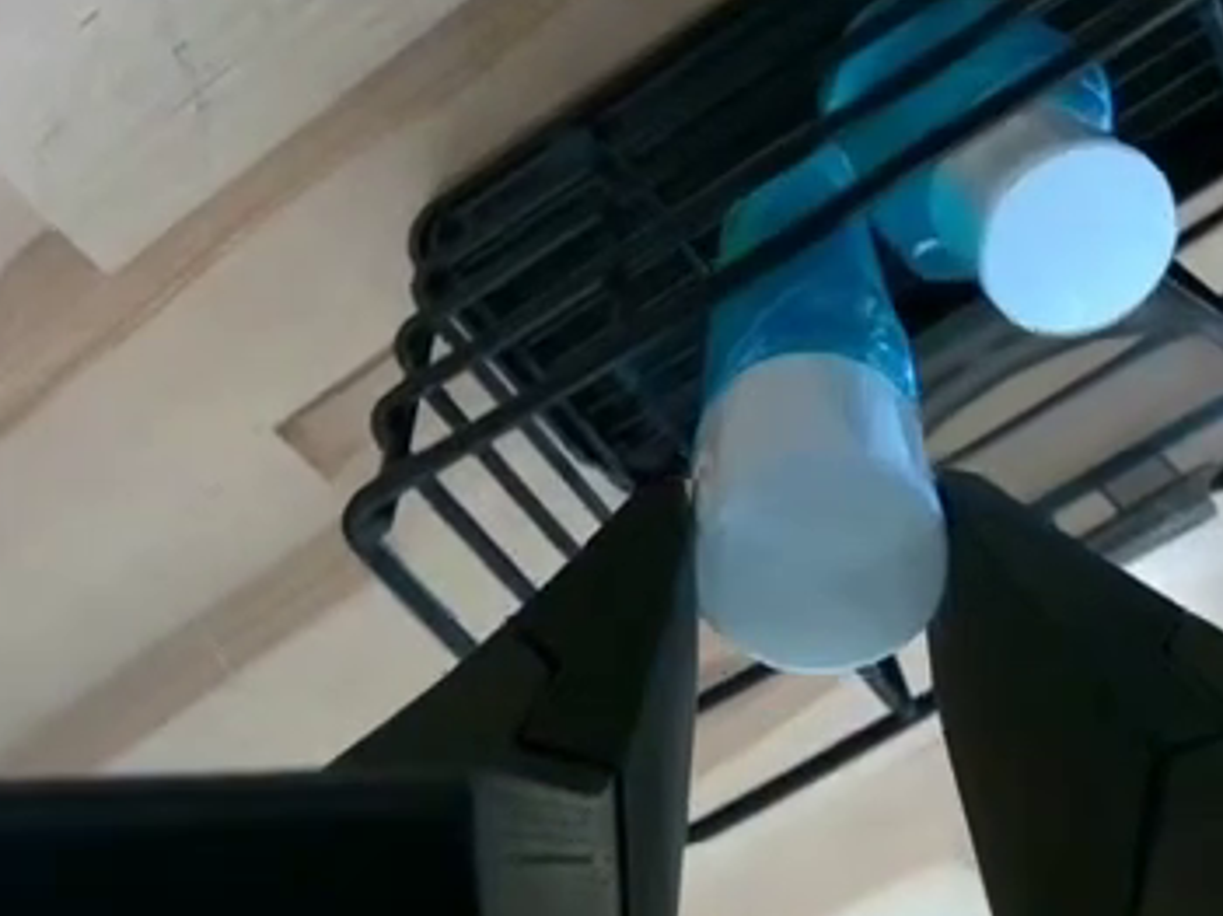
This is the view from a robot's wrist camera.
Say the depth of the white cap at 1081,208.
The camera is 13.7 centimetres from the white cap at 1081,208.

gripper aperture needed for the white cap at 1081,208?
I'd estimate 2.5 centimetres.

